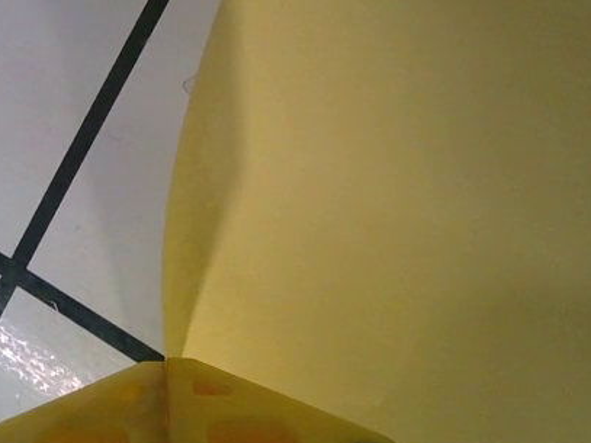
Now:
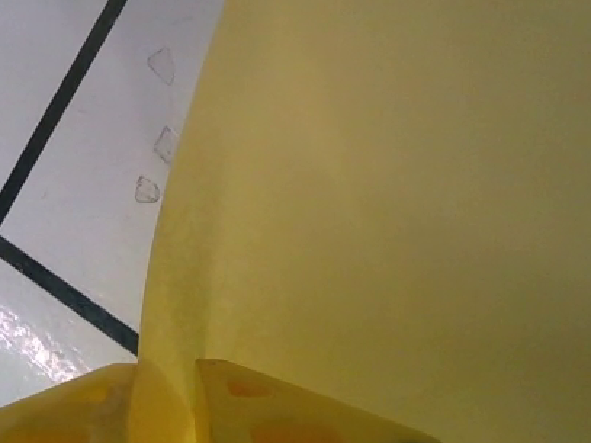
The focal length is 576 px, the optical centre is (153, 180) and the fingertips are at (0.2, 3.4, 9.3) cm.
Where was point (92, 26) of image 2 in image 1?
[119, 51]
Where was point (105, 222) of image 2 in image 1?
[145, 256]
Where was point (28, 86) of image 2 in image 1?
[52, 114]
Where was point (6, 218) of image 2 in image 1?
[36, 253]
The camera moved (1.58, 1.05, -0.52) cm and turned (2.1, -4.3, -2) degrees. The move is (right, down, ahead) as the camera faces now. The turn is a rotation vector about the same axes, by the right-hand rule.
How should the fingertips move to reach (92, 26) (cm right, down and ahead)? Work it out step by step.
In image 1: (119, 51)
Lens distortion: small
Corrected for the turn = (119, 51) rotated by (-2.1, 4.3, 2) degrees = (166, 73)
Shift in x = 166 − 92 = 74 px
Pixels from centre = 166 − 153 = 13 px
Depth = (focal length × move right − pixels from centre × move ahead) ÷ shift = (576 × 1.58 − 13 × (-0.52)) ÷ 74 = (910.08 − (-6.76)) ÷ 74 = 916.84 ÷ 74 = 12.4 cm
Right of the camera = (x − centre x) × depth ÷ focal length = (92 − 153) × 12.4 ÷ 576 = -1.3 cm
Down from the camera = (y − centre y) × depth ÷ focal length = (26 − 180) × 12.4 ÷ 576 = -3.3 cm
Offset = (right, down, depth) − fingertips = (-1.3, -3.3, 12.4) − (0.2, 3.4, 9.3) = (-1.5, -6.7, 3.1) cm
Is that point where the fingertips would close? no
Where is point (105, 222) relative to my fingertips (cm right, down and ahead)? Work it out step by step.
In image 1: (145, 256)
Lens distortion: small
Corrected for the turn = (145, 256) rotated by (-2.1, 4.3, 2) degrees = (185, 278)
Shift in x = 185 − 105 = 80 px
Pixels from centre = 185 − 153 = 32 px
Depth = (focal length × move right − pixels from centre × move ahead) ÷ shift = (576 × 1.58 − 32 × (-0.52)) ÷ 80 = (910.08 − (-16.64)) ÷ 80 = 926.72 ÷ 80 = 11.6 cm
Right of the camera = (x − centre x) × depth ÷ focal length = (105 − 153) × 11.6 ÷ 576 = -1.0 cm
Down from the camera = (y − centre y) × depth ÷ focal length = (222 − 180) × 11.6 ÷ 576 = 0.8 cm
Offset = (right, down, depth) − fingertips = (-1.0, 0.8, 11.6) − (0.2, 3.4, 9.3) = (-1.2, -2.6, 2.3) cm
Is that point where the fingertips would close? no
